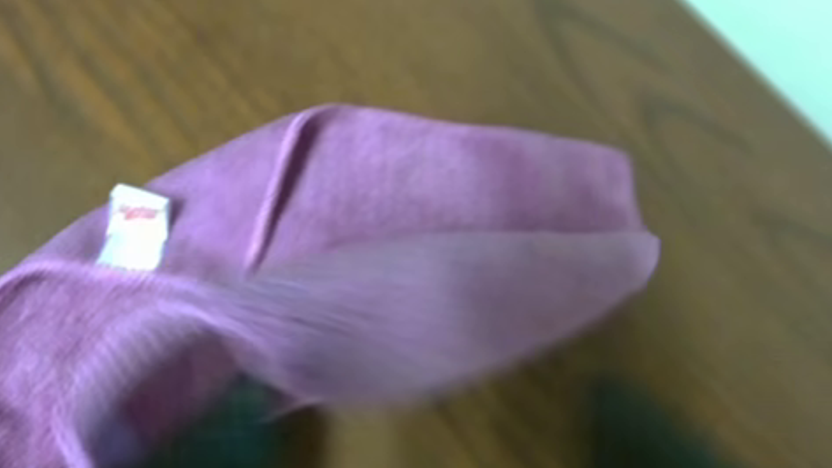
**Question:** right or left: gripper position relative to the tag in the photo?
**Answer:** right

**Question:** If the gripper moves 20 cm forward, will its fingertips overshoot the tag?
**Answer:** Yes

